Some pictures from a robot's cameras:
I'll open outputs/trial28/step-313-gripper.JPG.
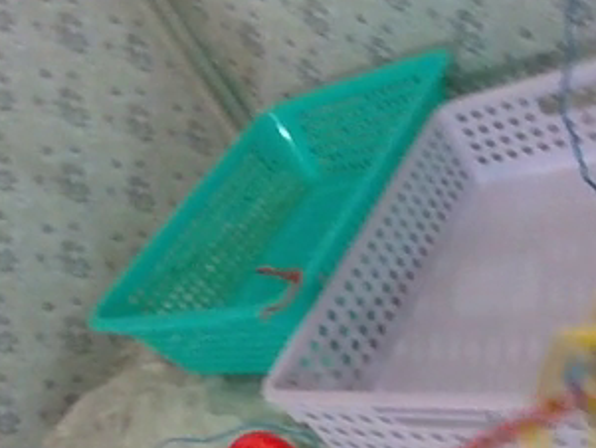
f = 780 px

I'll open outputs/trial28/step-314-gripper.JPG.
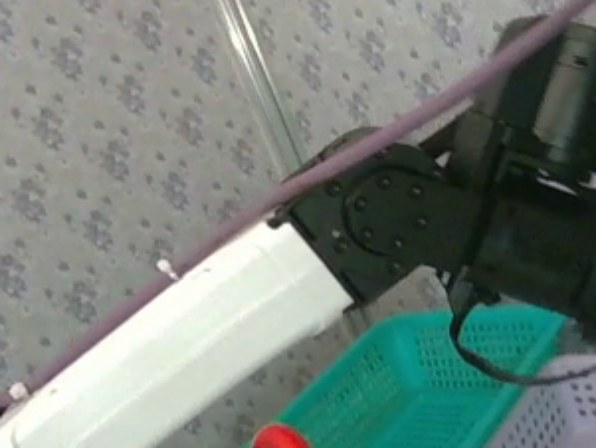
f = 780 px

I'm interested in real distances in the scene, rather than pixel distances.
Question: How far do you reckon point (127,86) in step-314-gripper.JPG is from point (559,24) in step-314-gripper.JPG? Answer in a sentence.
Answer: Point (127,86) in step-314-gripper.JPG and point (559,24) in step-314-gripper.JPG sit about 71.2 centimeters from each other.

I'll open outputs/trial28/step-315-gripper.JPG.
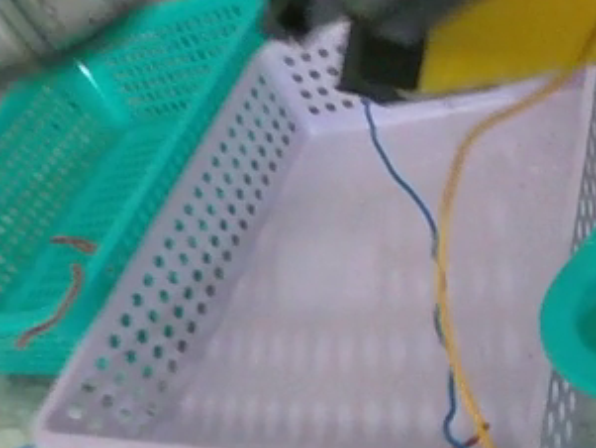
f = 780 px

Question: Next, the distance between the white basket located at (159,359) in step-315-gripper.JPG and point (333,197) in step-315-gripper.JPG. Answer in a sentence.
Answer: The distance from the white basket located at (159,359) in step-315-gripper.JPG to point (333,197) in step-315-gripper.JPG is 16.9 centimeters.

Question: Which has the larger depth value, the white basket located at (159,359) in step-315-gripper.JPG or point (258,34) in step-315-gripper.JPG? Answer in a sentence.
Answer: Of the white basket located at (159,359) in step-315-gripper.JPG and point (258,34) in step-315-gripper.JPG, the more distant from the viewpoint is point (258,34) in step-315-gripper.JPG.

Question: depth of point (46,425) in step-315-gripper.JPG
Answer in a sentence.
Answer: Point (46,425) in step-315-gripper.JPG lies at roughly 38.5 centimeters from the camera.

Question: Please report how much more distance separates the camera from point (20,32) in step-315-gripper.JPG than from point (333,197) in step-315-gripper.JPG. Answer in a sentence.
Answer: Seen from the camera, point (20,32) in step-315-gripper.JPG lies further off than point (333,197) in step-315-gripper.JPG by about 31.7 centimeters.

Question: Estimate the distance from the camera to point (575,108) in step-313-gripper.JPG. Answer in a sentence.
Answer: Seen from the camera, point (575,108) in step-313-gripper.JPG lies at a depth of 62.1 centimeters.

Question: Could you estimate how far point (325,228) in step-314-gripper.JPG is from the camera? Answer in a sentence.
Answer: The distance from the camera to point (325,228) in step-314-gripper.JPG comes out to 32.8 centimeters.

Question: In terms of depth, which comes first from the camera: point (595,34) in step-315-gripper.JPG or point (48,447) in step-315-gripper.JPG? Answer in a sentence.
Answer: Of point (595,34) in step-315-gripper.JPG and point (48,447) in step-315-gripper.JPG, the shallower in depth is point (595,34) in step-315-gripper.JPG.

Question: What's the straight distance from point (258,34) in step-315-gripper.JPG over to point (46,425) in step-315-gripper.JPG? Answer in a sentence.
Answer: Point (46,425) in step-315-gripper.JPG lies at a distance from point (258,34) in step-315-gripper.JPG of about 31.6 centimeters.

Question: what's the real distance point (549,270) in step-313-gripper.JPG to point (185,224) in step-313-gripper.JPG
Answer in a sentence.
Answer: As the crow flies, point (549,270) in step-313-gripper.JPG to point (185,224) in step-313-gripper.JPG is 36.7 centimeters.

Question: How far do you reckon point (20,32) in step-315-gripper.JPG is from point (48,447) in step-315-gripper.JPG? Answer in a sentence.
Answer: The vector from point (20,32) in step-315-gripper.JPG to point (48,447) in step-315-gripper.JPG has a length of 61.0 centimeters.

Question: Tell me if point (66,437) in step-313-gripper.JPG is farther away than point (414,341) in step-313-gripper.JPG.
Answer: yes

